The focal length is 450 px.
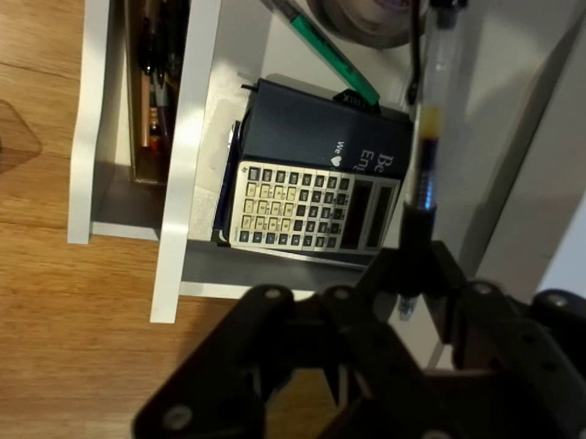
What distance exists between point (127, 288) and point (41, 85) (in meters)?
0.405

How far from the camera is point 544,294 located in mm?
119

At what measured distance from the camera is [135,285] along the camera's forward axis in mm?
933

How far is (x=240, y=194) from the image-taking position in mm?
343

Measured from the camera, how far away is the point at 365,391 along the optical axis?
8.9 centimetres

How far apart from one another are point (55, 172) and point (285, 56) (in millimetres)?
619

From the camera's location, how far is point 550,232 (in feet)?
0.526

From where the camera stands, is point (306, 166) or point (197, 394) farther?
point (306, 166)

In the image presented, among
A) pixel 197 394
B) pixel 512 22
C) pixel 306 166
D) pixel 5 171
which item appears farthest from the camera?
pixel 5 171

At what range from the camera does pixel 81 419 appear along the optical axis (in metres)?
1.047

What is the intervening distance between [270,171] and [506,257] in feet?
0.648

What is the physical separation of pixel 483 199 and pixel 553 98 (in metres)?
0.063

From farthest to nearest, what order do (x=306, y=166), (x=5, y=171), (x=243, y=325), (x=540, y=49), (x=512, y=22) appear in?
(x=5, y=171), (x=306, y=166), (x=512, y=22), (x=540, y=49), (x=243, y=325)

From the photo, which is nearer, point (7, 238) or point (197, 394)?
point (197, 394)

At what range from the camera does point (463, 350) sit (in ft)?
0.417

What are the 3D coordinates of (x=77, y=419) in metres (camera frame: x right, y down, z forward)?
(-0.484, 0.453, 1.044)

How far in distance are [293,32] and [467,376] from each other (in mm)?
305

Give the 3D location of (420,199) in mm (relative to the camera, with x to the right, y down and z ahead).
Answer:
(41, -7, 142)

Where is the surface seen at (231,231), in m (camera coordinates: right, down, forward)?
(-0.048, 0.010, 0.355)

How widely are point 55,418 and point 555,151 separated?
116.5cm

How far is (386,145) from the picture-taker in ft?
1.192

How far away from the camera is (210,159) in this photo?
0.365 meters
